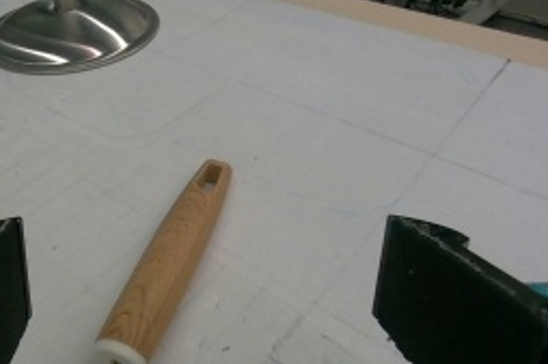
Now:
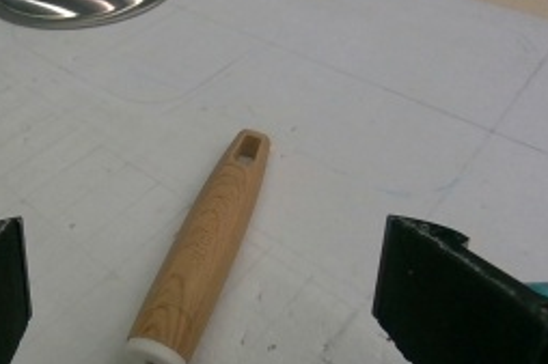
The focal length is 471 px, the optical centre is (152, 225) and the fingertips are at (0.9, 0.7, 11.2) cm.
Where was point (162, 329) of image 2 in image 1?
[125, 332]
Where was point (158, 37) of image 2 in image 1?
[138, 79]
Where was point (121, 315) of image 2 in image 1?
[94, 324]
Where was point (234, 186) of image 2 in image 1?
[195, 209]
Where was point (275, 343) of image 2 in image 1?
[229, 345]
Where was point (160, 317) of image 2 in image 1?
[123, 322]
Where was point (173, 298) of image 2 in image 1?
[136, 305]
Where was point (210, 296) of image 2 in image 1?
[170, 303]
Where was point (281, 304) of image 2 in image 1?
[236, 311]
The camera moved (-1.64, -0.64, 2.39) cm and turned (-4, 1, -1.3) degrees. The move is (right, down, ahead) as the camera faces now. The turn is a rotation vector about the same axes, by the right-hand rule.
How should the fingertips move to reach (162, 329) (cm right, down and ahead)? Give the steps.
In image 1: (125, 332)
Lens distortion: small
Corrected for the turn = (125, 332) rotated by (4, -1, 1.3) degrees = (115, 297)
Disparity in x = 115 - 162 = -47 px
Pixels from centre = 115 - 152 = -37 px
Depth = (focal length × move right - pixels from centre × move ahead) / disparity = (471 × (-1.64) - (-37) × 2.39) / (-47) = (-772.44 - (-88.43)) / (-47) = -684.01 / (-47) = 14.6 cm
Right of the camera = (x - centre x) × depth / focal length = (162 - 152) × 14.6 / 471 = 0.3 cm
Down from the camera = (y - centre y) × depth / focal length = (329 - 225) × 14.6 / 471 = 3.2 cm
Offset = (right, down, depth) - fingertips = (0.3, 3.2, 14.6) - (0.9, 0.7, 11.2) = (-0.6, 2.5, 3.4) cm
Is that point where the fingertips would close? no
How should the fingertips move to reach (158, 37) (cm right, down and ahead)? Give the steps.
In image 1: (138, 79)
Lens distortion: small
Corrected for the turn = (138, 79) rotated by (4, -1, 1.3) degrees = (133, 42)
Disparity in x = 133 - 158 = -25 px
Pixels from centre = 133 - 152 = -19 px
Depth = (focal length × move right - pixels from centre × move ahead) / disparity = (471 × (-1.64) - (-19) × 2.39) / (-25) = (-772.44 - (-45.41)) / (-25) = -727.03 / (-25) = 29.1 cm
Right of the camera = (x - centre x) × depth / focal length = (158 - 152) × 29.1 / 471 = 0.4 cm
Down from the camera = (y - centre y) × depth / focal length = (37 - 225) × 29.1 / 471 = -11.6 cm
Offset = (right, down, depth) - fingertips = (0.4, -11.6, 29.1) - (0.9, 0.7, 11.2) = (-0.5, -12.3, 17.9) cm
Is that point where the fingertips would close? no
